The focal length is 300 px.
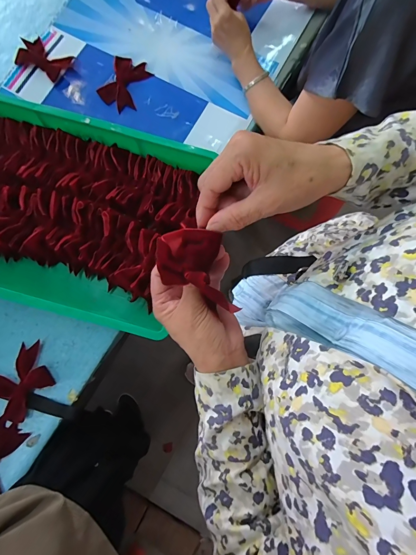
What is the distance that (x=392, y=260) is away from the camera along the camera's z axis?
0.675ft

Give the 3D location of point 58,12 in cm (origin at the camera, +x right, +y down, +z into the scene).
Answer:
(-36.8, -65.2, 73.0)

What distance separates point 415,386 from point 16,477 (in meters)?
0.629

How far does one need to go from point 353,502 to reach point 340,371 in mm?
68

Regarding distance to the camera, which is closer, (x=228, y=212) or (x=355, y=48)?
(x=228, y=212)

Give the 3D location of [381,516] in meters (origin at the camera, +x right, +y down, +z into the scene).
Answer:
(0.084, 0.116, 0.143)

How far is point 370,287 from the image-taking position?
21.2 centimetres

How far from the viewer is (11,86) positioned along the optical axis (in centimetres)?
68.4

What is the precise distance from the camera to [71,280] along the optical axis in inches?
22.68

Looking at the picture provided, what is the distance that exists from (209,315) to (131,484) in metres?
1.218

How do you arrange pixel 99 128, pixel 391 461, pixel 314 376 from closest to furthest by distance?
pixel 391 461 → pixel 314 376 → pixel 99 128

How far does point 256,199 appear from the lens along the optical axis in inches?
9.05

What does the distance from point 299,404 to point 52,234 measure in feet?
1.705

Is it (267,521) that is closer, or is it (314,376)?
(314,376)

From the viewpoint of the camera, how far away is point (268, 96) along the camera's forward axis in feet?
2.110

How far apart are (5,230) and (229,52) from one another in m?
0.612

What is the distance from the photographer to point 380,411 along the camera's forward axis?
6.57 inches

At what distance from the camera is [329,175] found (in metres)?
0.228

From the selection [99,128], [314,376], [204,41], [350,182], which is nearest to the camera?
[314,376]

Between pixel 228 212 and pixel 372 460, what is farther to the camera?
pixel 228 212

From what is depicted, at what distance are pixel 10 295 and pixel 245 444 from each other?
454mm

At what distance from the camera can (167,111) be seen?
26.99 inches

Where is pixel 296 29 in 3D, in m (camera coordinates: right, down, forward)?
(0.226, -0.638, 0.761)
